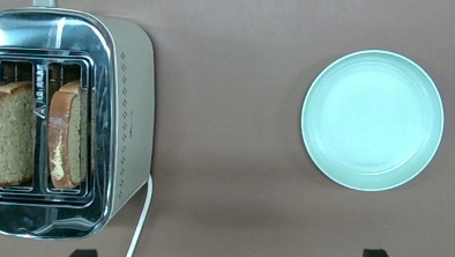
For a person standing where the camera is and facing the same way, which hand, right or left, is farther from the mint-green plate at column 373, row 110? left
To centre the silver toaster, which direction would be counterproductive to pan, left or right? right
